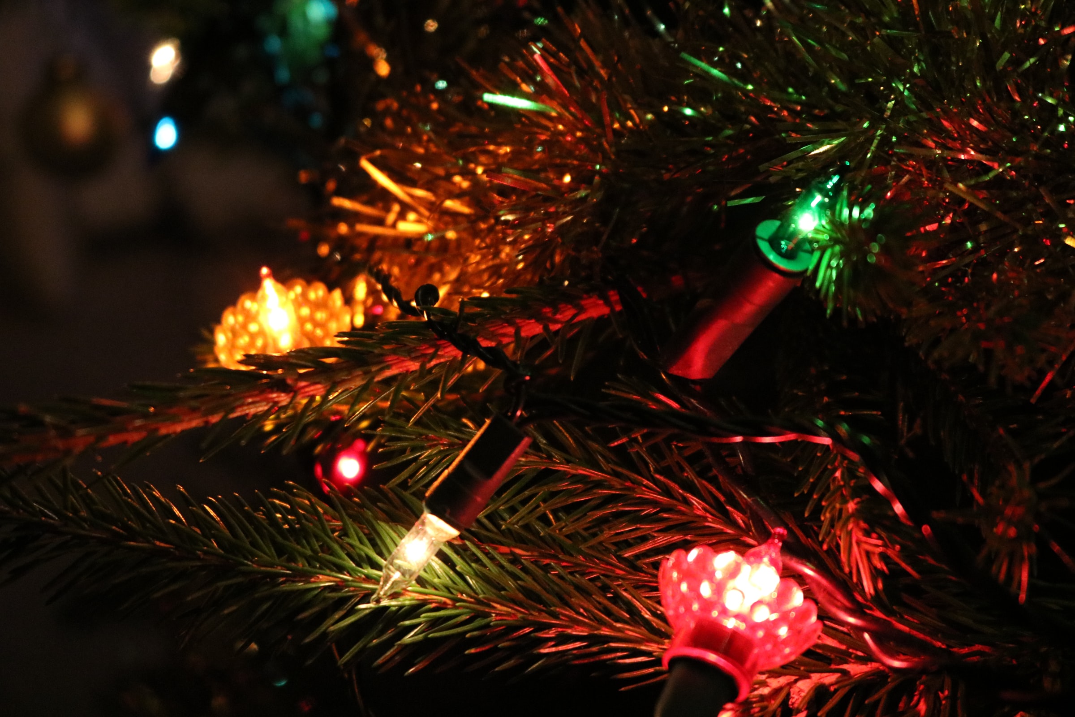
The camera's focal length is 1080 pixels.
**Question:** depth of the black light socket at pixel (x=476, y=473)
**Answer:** 17.5 centimeters.

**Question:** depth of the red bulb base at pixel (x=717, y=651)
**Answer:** 18.2 centimeters.

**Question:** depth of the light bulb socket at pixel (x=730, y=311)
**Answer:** 20.1 centimeters.

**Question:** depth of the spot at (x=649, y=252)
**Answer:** 23.9 centimeters.

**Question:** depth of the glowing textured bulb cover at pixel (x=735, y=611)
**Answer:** 18.4 centimeters.

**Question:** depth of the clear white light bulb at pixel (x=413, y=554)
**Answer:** 19.2 centimeters.

